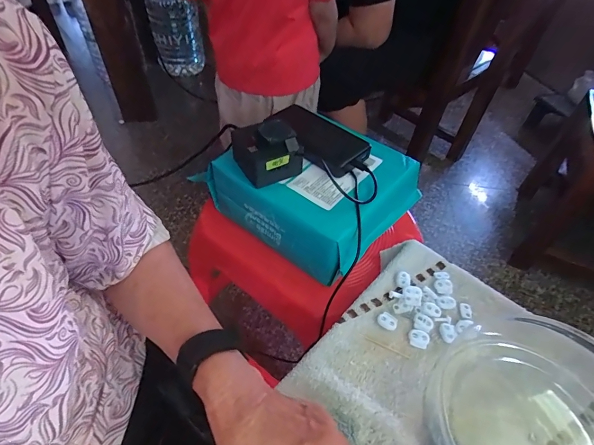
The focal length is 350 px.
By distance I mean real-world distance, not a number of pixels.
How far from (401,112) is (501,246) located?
2.082ft

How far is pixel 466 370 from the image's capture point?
14.57 inches

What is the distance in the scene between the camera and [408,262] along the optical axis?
0.459m

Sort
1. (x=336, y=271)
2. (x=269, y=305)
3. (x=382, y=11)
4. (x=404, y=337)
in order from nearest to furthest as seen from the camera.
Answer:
1. (x=404, y=337)
2. (x=336, y=271)
3. (x=269, y=305)
4. (x=382, y=11)

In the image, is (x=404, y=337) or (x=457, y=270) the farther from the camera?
(x=457, y=270)

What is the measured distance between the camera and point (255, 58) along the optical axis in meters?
0.717

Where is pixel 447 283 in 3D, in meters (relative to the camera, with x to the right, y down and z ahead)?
(0.186, 0.075, 0.434)

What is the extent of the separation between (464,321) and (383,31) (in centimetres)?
64.5

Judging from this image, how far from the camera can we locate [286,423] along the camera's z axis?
9.95 inches

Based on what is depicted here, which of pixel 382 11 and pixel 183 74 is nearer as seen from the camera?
pixel 382 11

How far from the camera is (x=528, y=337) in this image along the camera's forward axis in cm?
39.0

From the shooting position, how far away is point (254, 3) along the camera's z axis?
0.650 meters

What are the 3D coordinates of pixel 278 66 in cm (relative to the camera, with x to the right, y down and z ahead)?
(-3.8, -31.5, 71.6)

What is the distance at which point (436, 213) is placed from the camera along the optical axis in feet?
3.926

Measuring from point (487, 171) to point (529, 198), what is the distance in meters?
0.174

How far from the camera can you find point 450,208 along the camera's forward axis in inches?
47.47

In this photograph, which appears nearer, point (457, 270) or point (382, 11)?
point (457, 270)

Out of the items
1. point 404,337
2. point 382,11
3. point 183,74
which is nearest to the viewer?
point 404,337

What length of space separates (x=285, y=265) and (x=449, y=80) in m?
0.871

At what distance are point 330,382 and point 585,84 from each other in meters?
1.776

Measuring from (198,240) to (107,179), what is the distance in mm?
302

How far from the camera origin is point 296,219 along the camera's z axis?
0.434 m

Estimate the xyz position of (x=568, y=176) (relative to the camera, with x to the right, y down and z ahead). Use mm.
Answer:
(877, -148, 1140)
